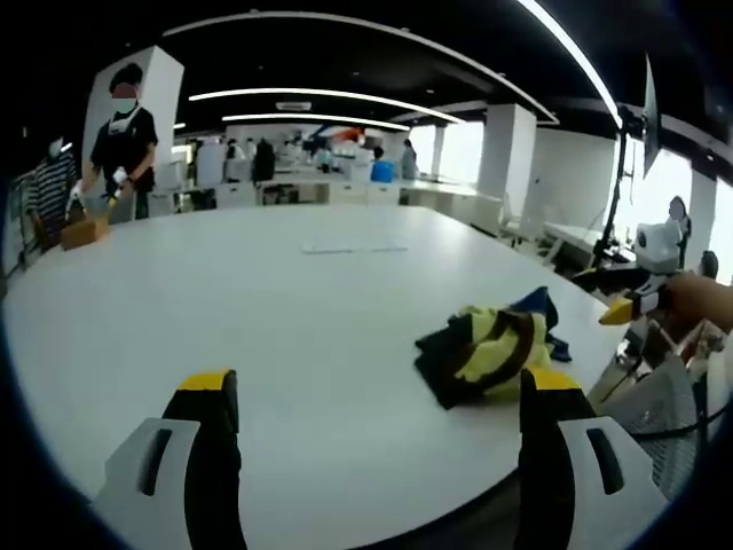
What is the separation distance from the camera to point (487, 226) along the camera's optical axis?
10.677 feet

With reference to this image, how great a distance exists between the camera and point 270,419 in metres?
0.199

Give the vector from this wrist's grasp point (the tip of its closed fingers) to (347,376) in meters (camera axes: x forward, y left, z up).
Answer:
(0.145, 0.032, -0.075)

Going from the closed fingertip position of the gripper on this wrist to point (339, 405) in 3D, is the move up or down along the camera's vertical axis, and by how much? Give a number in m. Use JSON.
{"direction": "down", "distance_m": 0.093}

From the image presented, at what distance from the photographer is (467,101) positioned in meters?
3.752

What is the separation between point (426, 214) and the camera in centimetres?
116.2

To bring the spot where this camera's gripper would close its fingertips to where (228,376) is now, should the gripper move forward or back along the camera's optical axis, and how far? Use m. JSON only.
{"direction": "back", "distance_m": 0.044}

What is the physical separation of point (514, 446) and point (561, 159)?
485.2cm

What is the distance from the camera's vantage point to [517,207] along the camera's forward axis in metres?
3.726

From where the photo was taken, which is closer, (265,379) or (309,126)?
(265,379)

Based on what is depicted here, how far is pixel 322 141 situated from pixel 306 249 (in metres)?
5.918

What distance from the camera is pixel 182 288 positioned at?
15.01 inches

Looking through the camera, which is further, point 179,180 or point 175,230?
point 179,180

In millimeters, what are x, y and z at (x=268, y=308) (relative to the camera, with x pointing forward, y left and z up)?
(370, 178, -62)

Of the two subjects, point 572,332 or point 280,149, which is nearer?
point 572,332

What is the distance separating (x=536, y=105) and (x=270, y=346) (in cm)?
476.9

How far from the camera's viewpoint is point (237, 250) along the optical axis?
0.569 metres

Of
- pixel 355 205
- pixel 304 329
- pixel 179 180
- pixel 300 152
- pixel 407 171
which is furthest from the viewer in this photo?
pixel 300 152

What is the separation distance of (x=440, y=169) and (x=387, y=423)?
604.8cm

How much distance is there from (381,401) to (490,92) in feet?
15.555

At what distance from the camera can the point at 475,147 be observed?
4.417 m

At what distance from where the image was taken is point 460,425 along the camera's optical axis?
0.210m

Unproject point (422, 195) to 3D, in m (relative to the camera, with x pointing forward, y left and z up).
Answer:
(2.924, -0.569, 0.950)

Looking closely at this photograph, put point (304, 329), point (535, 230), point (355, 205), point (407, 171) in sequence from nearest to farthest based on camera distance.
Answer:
point (304, 329), point (355, 205), point (535, 230), point (407, 171)

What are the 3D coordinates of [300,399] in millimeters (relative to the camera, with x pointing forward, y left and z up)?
(232, 84, -141)

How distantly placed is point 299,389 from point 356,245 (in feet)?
1.531

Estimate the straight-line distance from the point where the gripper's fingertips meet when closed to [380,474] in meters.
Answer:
0.135
